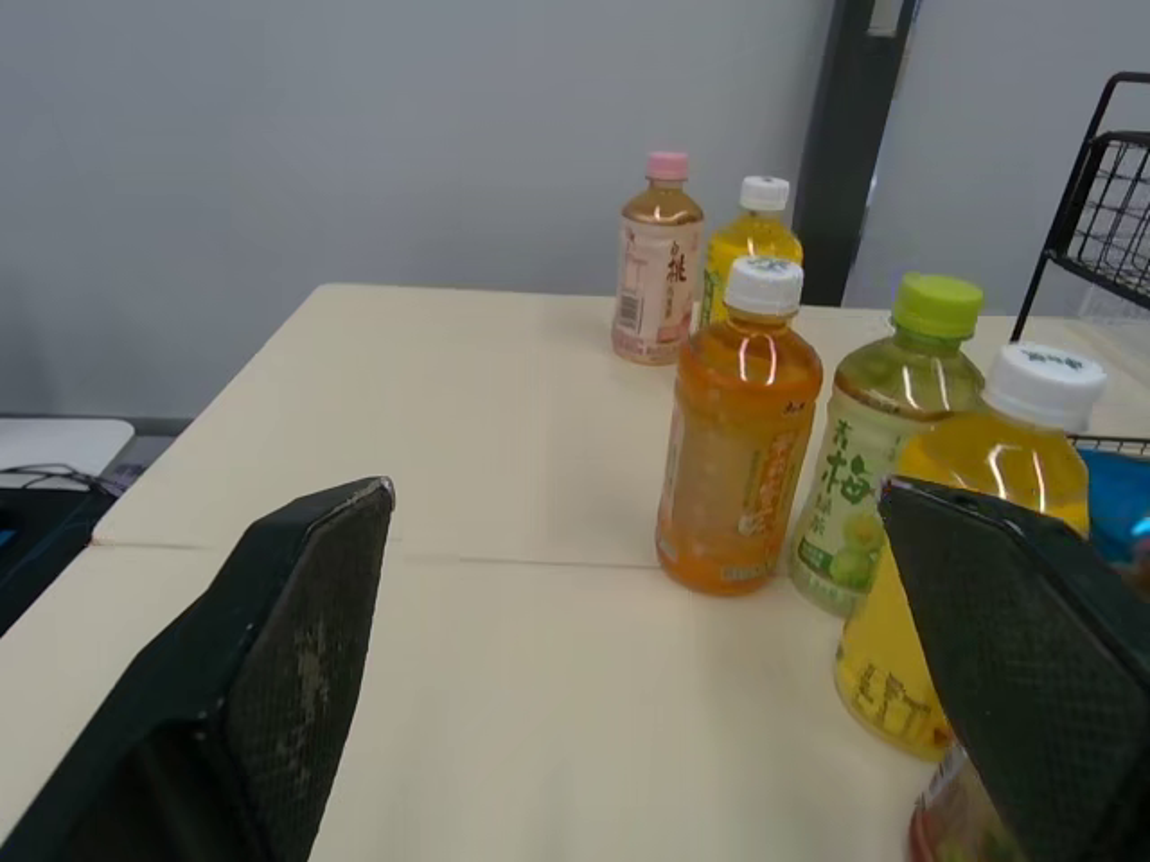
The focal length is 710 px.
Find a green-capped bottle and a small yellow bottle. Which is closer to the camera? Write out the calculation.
Green-capped bottle: at (911, 378), depth: about 27.4 cm
Small yellow bottle: at (757, 234), depth: about 43.7 cm
Comparison: 27.4 < 43.7
Answer: green-capped bottle
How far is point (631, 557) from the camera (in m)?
0.361
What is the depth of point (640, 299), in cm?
52.8
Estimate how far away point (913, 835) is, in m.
0.225
